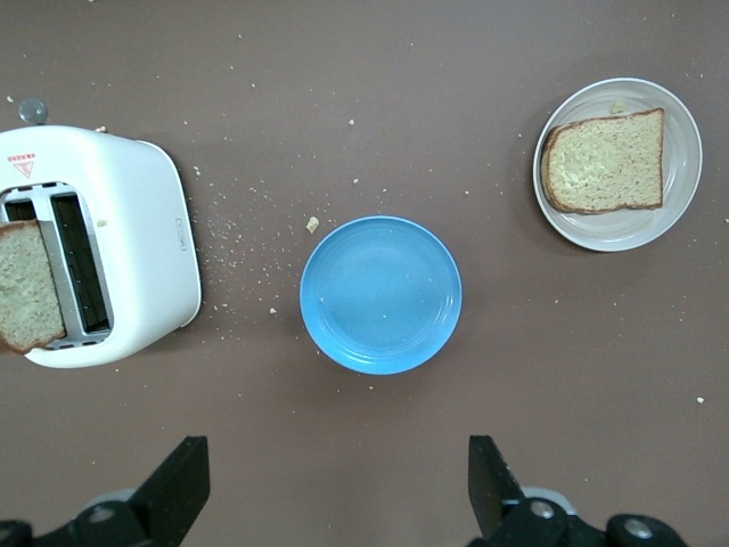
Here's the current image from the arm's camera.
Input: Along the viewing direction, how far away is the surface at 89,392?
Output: Approx. 58.7 centimeters.
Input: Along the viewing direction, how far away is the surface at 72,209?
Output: Approx. 40.2 centimeters.
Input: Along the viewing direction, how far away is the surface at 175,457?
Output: Approx. 13.2 centimeters.
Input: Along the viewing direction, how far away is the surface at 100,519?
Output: Approx. 10.1 centimeters.
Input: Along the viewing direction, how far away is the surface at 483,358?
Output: Approx. 57.6 centimeters.
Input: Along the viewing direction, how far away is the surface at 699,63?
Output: Approx. 51.6 centimeters.
